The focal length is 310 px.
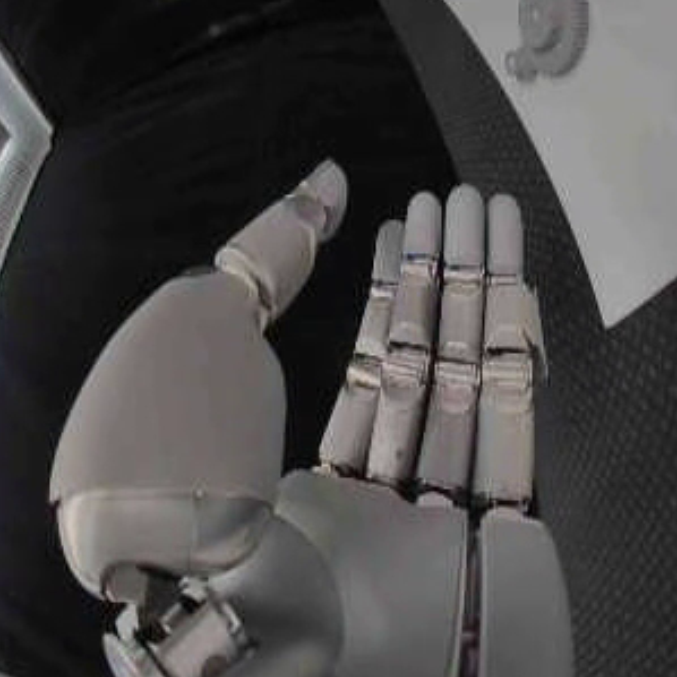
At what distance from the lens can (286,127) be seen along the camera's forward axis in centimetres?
92.9

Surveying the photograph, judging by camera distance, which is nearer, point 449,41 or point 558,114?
point 558,114

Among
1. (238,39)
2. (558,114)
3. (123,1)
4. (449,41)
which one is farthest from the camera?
(238,39)

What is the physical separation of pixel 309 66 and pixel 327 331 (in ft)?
2.970

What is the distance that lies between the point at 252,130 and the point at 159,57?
0.724 meters

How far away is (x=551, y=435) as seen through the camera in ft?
0.804

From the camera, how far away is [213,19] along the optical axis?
3.157 feet

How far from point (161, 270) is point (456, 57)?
867 millimetres

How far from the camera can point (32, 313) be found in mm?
815

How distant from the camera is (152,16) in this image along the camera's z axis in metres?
0.856

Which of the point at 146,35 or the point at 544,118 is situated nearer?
the point at 544,118

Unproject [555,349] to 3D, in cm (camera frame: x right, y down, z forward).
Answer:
(18.6, 1.2, 22.9)

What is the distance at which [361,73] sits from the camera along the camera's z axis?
0.975 metres

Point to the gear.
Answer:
(555, 14)

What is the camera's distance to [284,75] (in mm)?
1009

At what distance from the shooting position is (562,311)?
0.696 ft

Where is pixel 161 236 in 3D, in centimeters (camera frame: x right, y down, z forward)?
(-56.3, -25.5, 85.5)

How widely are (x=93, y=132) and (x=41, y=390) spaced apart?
106.0cm
